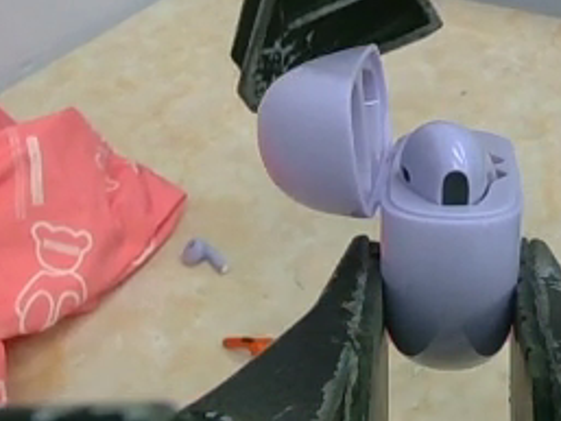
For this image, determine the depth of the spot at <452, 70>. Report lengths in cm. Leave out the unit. 72.0
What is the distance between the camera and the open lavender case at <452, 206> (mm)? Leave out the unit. 111
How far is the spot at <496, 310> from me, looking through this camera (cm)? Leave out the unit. 11.5
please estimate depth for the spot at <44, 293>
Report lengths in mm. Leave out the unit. 502
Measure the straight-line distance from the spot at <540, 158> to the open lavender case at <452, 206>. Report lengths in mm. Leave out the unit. 528
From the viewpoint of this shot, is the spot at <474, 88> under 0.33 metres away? No
